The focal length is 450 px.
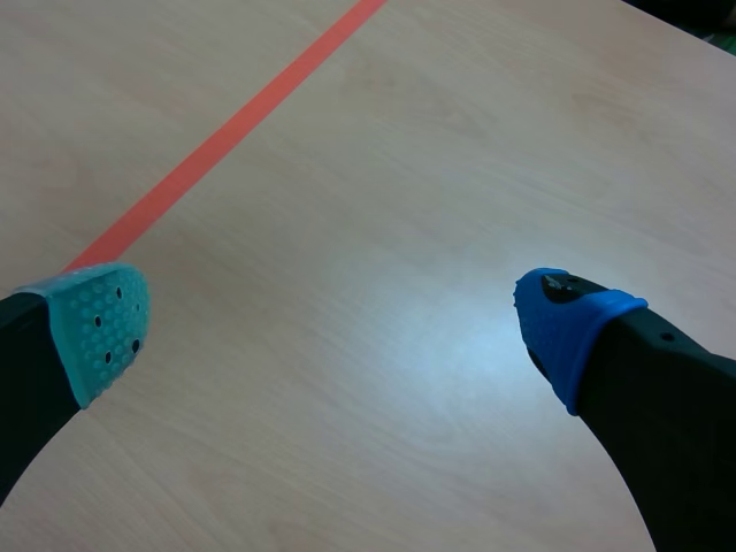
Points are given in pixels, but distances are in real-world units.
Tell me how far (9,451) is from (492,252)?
0.31m

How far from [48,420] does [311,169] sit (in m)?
0.29

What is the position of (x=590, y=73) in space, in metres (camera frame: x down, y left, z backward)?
(-0.203, -0.217, -0.449)

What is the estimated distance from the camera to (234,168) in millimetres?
339

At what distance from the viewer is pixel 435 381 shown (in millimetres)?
292

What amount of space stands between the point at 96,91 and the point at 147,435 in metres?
0.27

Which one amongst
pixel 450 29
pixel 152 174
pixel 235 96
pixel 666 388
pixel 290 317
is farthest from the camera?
pixel 450 29

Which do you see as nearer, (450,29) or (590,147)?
(590,147)

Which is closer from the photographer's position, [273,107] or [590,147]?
[273,107]

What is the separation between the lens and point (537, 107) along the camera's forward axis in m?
0.42

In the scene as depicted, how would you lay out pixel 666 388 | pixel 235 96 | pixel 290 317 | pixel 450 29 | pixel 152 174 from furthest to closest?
1. pixel 450 29
2. pixel 235 96
3. pixel 152 174
4. pixel 290 317
5. pixel 666 388

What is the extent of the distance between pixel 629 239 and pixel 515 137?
5.07 inches

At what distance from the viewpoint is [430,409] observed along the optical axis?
0.930 feet

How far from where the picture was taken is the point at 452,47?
434 mm

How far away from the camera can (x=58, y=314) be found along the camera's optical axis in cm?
8.1

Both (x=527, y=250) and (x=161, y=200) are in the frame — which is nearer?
(x=161, y=200)

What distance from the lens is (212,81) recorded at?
0.37 m

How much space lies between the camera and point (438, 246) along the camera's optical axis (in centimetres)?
33.6

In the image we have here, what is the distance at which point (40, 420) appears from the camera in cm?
8.1

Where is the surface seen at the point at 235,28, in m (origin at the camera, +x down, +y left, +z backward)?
(-0.222, 0.127, -0.402)

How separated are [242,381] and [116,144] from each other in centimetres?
20.6

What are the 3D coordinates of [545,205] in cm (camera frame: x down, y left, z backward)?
(-5.6, -13.9, -36.8)

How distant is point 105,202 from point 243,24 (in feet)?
0.70
